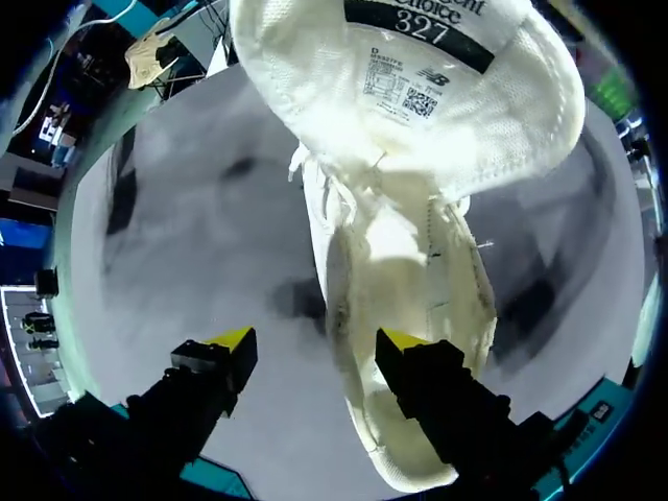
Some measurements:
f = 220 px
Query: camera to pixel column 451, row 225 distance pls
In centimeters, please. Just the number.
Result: 15.7
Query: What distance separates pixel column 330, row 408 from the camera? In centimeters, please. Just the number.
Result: 17.3
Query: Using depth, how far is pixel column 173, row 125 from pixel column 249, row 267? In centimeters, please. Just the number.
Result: 25.8
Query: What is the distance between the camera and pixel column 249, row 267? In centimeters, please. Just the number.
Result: 19.3
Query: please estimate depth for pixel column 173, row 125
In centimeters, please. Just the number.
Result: 23.1
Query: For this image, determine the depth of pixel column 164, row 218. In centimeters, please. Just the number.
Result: 21.8
